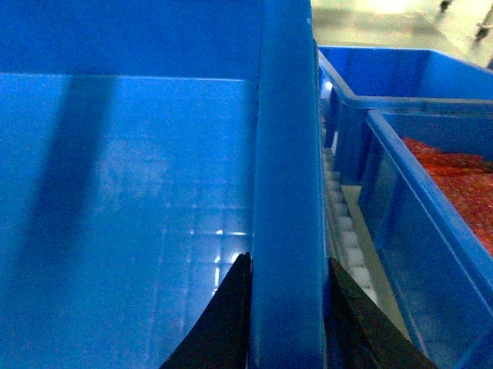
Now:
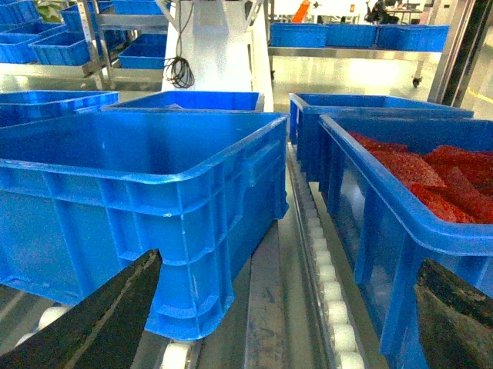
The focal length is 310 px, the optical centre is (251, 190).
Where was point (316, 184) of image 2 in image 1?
[354, 189]
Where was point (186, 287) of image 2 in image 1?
out of view
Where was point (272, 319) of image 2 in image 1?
out of view
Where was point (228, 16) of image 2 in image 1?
out of view
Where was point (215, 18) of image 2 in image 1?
out of view
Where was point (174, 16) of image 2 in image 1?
out of view
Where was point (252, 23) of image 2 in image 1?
out of view
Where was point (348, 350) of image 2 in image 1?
out of view
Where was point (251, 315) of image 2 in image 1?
out of view
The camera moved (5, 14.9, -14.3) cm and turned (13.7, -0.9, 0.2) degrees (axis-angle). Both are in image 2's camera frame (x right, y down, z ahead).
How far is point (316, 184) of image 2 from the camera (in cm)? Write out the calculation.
In image 1: (354, 189)
Lens distortion: small
With the camera's turn undone = (354, 189) rotated by (-13.7, 0.9, -0.2) degrees = (363, 264)
Disparity in y = 264 − 184 = 80 px
Pixels from centre = 264 − 190 = 74 px
Depth = (focal length × move down − pixels from centre × move ahead) ÷ disparity = (310 × 14.9 − 74 × (-14.3)) ÷ 80 = (4619 − (-1058.2)) ÷ 80 = 5677.2 ÷ 80 = 71.0 cm
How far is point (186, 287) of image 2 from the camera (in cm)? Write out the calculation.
In image 1: out of view, so can't triangulate
Depth by eye ≈ 26.4 cm
